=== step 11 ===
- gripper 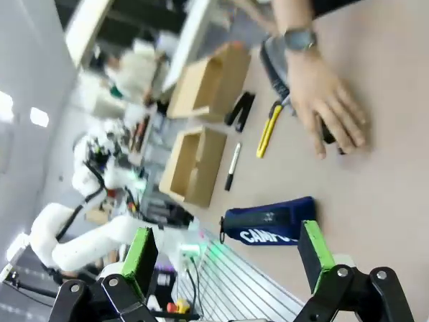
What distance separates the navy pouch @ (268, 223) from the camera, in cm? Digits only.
41.3

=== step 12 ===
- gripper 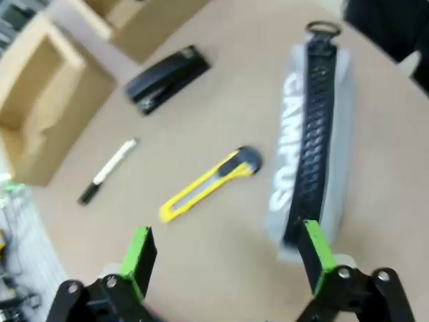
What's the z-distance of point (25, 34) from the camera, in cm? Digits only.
44.9

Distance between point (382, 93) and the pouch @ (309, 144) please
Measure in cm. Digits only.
16.4

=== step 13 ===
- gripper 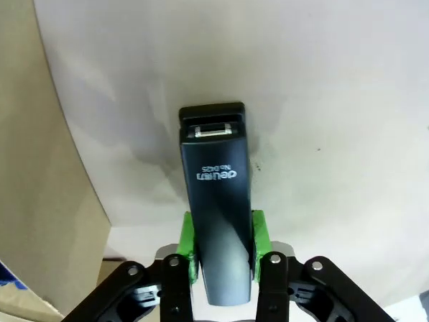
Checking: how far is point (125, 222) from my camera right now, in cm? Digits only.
17.5

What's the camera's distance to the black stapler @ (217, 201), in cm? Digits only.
10.9

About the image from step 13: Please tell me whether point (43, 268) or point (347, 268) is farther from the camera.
point (347, 268)

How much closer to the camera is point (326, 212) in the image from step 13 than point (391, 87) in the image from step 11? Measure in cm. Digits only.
16.0

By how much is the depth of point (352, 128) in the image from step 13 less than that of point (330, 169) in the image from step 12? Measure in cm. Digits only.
6.5

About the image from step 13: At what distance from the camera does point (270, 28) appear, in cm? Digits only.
10.5

